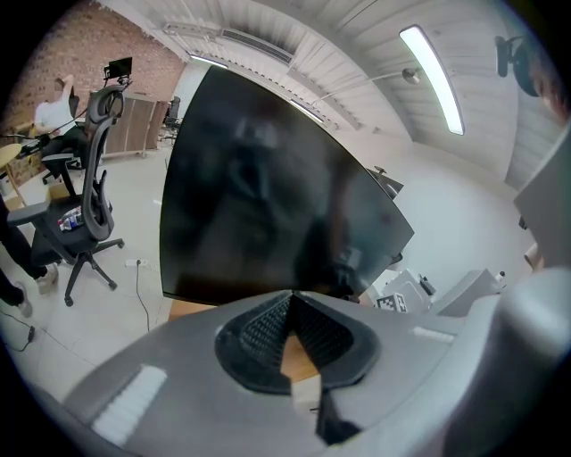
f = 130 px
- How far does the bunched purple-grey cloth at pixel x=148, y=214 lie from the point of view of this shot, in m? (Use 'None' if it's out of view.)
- None
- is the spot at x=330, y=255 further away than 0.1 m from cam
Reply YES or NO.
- YES
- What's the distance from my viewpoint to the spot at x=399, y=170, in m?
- Depth: 1.933 m.
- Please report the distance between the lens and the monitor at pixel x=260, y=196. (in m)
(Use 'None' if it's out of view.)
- 0.160 m from the camera.
